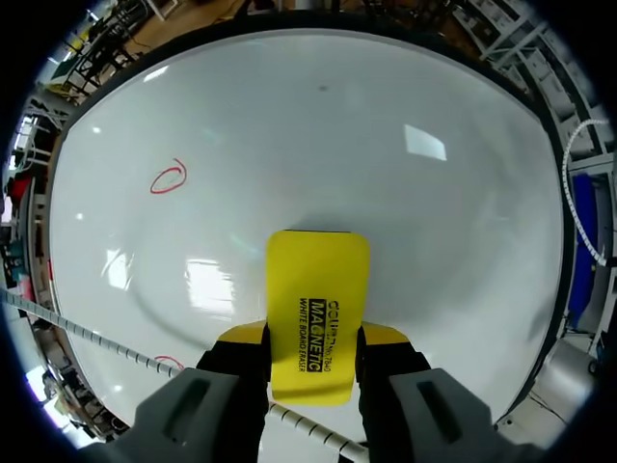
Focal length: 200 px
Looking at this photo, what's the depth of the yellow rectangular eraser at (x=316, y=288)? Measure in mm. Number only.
86
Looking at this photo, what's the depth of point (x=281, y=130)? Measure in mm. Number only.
119
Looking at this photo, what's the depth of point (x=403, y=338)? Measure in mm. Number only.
76
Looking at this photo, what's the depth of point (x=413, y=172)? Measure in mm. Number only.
120
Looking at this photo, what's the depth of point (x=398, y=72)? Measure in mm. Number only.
118
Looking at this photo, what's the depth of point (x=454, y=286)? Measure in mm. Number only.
122
